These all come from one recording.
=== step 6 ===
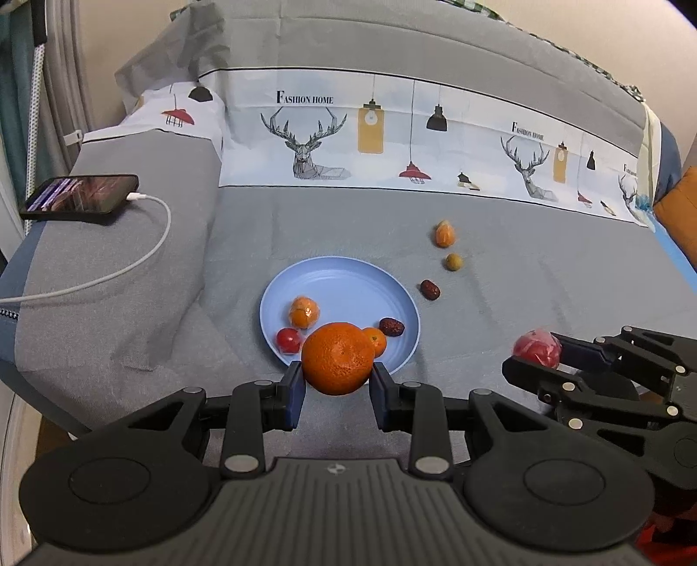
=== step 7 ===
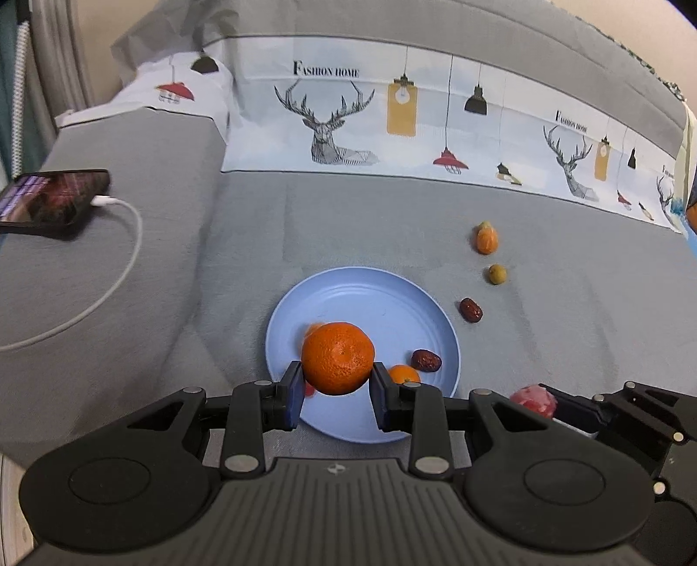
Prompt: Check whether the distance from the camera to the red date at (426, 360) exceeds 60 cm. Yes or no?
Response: No.

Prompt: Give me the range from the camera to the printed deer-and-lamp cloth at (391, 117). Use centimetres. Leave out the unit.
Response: 57.7

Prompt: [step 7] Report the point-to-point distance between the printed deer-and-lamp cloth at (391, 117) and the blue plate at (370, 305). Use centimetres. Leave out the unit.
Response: 42.5

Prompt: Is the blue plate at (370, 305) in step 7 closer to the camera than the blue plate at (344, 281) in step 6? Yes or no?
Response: Yes.

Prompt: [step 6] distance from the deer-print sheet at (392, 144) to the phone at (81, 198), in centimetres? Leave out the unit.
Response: 65.4

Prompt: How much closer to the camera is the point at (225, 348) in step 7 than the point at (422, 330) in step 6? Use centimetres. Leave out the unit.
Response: 10.5

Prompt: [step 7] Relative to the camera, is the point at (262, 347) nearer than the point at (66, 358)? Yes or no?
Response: No.

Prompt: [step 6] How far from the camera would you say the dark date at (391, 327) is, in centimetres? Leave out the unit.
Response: 40.2

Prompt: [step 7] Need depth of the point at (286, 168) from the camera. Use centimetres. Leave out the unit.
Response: 52.4

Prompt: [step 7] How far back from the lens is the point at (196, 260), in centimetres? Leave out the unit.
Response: 30.1

